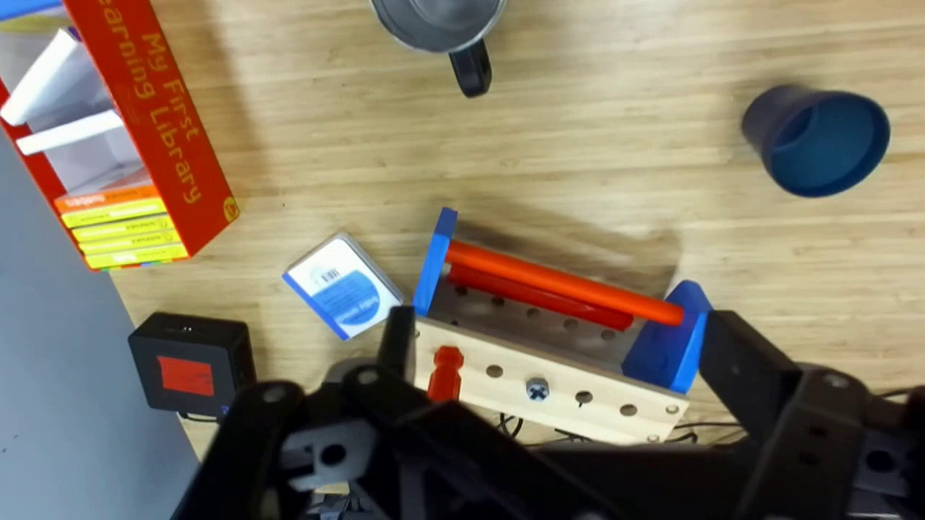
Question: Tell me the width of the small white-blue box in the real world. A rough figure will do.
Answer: 101 mm

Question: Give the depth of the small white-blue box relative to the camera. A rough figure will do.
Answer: 539 mm

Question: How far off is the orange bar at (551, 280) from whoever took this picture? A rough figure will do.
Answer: 460 mm

